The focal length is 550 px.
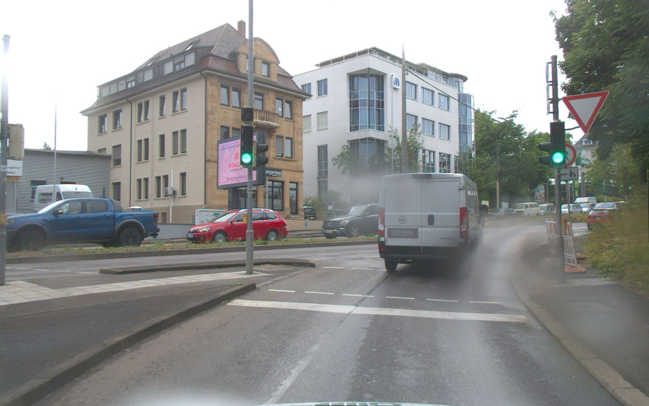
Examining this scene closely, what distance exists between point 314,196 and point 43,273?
47666 mm

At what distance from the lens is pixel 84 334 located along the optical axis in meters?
5.69

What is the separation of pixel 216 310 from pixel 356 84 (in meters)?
51.7

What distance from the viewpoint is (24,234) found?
56.5 ft

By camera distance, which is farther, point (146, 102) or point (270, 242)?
point (146, 102)

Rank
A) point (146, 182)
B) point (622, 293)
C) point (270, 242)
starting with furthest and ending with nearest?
1. point (146, 182)
2. point (270, 242)
3. point (622, 293)

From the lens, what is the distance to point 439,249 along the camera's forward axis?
38.0ft

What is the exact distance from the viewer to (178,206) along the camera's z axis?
43.3m

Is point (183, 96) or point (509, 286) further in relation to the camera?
point (183, 96)

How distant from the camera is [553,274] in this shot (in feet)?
38.2

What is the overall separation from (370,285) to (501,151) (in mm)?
69421

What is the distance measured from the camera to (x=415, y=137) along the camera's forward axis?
60.7m

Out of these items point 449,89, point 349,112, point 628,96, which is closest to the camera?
point 628,96

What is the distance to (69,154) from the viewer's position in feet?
162

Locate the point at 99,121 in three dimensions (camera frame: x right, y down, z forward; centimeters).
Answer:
(-2259, -733, 5358)

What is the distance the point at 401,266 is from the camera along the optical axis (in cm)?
1182

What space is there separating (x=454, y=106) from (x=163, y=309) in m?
64.4

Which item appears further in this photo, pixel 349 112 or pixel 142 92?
pixel 349 112

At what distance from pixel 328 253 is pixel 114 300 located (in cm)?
1024

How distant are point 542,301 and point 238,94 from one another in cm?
3996

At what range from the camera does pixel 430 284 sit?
10633 millimetres

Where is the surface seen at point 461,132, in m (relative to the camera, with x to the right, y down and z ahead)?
(16.84, -8.24, 69.78)

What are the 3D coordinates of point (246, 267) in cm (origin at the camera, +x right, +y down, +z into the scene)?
(-191, 148, 1255)
